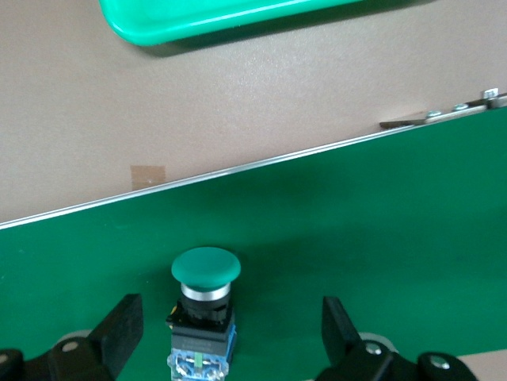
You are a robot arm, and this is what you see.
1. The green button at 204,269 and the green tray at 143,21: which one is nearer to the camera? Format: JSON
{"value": "green button"}
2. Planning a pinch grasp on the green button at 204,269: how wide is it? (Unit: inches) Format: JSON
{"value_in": 1.5}
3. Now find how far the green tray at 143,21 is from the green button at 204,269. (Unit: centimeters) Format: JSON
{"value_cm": 17.9}
